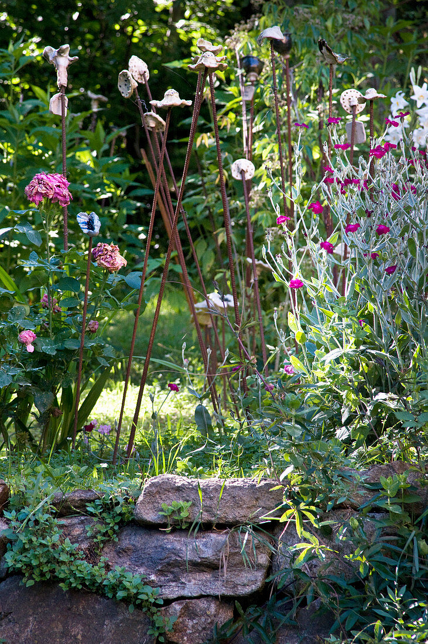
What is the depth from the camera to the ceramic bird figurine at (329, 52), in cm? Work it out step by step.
Edge pixels: (318, 39), (346, 59)
Real size parallel to the image plane ≈ 11.0 cm
Size in the image = √((346 - 318)² + (59 - 39)²) = 34 px
Focal length ≈ 1820 px
Depth = focal length × real size / size in the image = 1820 × 11.0 / 34 = 588.8 cm
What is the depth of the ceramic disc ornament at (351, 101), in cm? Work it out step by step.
Edge pixels: (340, 102), (365, 102)
Real size parallel to the image plane ≈ 8.2 cm
Size in the image = 365 - 340 = 25 px
Depth = focal length × real size / size in the image = 1820 × 8.2 / 25 = 597.0 cm
